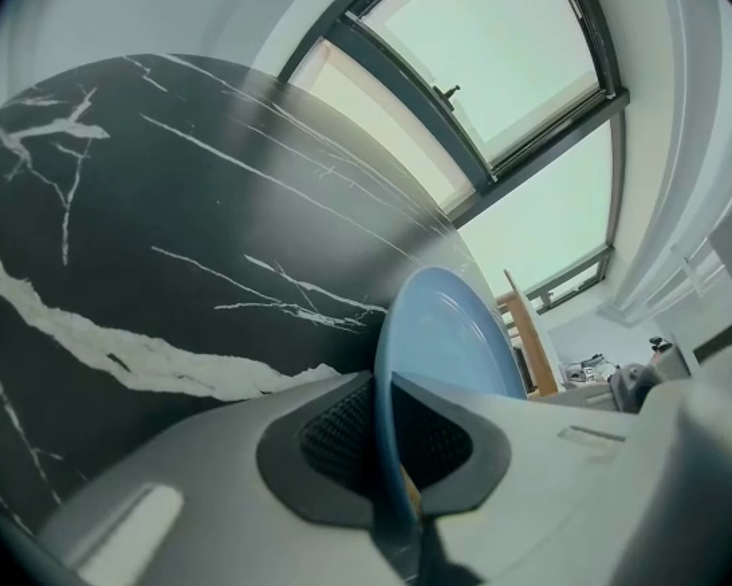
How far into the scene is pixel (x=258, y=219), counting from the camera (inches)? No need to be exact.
5 inches
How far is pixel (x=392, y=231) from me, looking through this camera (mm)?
236 millimeters
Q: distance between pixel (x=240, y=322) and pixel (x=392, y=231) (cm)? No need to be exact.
20 centimeters
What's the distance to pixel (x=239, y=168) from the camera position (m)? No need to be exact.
0.12 meters
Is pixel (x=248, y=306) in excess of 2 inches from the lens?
Yes
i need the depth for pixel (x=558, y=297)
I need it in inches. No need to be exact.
85 inches
